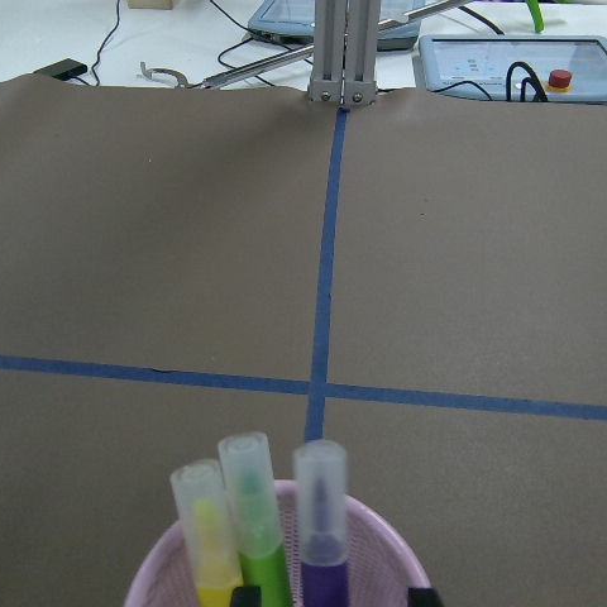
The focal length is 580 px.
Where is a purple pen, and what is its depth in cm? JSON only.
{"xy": [319, 462], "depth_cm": 17.8}
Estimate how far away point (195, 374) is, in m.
0.356
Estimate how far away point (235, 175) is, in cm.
51.9
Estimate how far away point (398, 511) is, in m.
0.291
